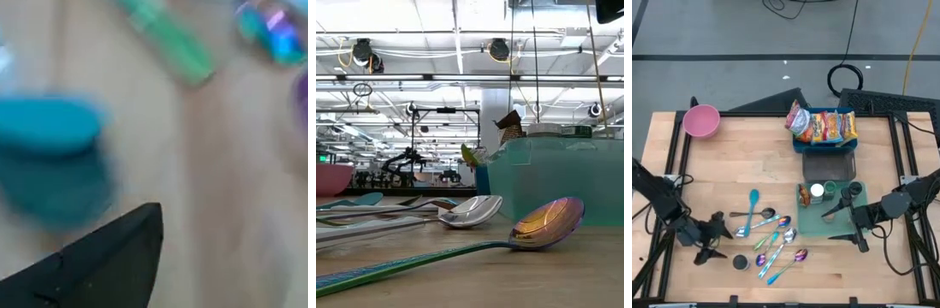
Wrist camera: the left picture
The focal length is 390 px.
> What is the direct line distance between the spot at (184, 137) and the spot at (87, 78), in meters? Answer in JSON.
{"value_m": 0.045}
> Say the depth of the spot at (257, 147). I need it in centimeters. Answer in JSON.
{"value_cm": 15.9}
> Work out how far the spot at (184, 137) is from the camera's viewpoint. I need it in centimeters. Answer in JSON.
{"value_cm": 15.7}
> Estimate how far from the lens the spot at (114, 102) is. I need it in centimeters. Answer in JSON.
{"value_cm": 16.0}
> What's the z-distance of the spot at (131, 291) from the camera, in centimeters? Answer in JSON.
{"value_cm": 8.9}
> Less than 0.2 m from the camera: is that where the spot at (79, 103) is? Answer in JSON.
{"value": true}
